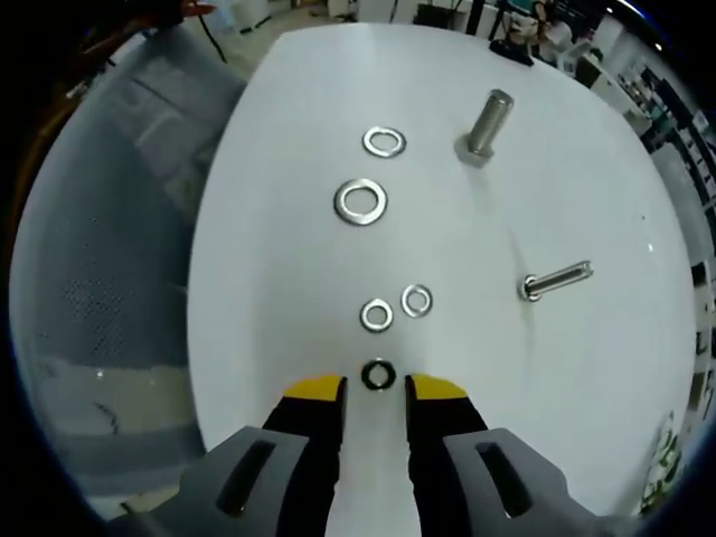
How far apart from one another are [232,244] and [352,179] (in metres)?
0.10

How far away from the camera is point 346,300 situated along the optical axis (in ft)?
0.44

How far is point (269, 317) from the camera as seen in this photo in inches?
5.19

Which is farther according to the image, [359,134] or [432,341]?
[359,134]

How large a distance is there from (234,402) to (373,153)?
198 millimetres

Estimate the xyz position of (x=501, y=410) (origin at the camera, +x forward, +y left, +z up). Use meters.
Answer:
(0.116, -0.087, -0.088)

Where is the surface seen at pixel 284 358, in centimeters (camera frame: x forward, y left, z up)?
(12.6, 4.8, -4.9)

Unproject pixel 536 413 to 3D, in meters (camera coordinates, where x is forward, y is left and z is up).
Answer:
(0.114, -0.120, -0.099)

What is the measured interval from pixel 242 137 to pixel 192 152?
55mm

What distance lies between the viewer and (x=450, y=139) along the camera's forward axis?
0.17 metres

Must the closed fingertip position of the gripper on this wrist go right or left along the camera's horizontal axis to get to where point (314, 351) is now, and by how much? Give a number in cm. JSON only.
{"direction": "left", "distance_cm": 3.3}

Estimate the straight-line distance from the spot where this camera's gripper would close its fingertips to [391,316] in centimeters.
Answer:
4.0

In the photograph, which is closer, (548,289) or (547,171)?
(548,289)

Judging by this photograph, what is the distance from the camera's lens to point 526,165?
0.545 ft

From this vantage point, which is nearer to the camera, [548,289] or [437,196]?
[548,289]

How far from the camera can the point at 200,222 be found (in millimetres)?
149

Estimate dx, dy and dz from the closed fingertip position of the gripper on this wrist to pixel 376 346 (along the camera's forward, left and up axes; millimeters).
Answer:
(3, -1, 21)

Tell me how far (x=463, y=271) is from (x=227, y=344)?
0.16m

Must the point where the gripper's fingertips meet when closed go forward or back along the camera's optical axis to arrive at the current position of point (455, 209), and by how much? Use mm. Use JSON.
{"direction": "forward", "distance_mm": 25}

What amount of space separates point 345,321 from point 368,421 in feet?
0.20

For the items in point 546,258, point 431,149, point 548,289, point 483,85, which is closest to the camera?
point 548,289

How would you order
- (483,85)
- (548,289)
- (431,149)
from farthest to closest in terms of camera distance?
(483,85) → (431,149) → (548,289)

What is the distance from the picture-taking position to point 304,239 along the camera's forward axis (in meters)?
0.14

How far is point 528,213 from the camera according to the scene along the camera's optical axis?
152 mm

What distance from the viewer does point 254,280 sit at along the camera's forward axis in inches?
5.41

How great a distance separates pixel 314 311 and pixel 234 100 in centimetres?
27.8

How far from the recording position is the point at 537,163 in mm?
168
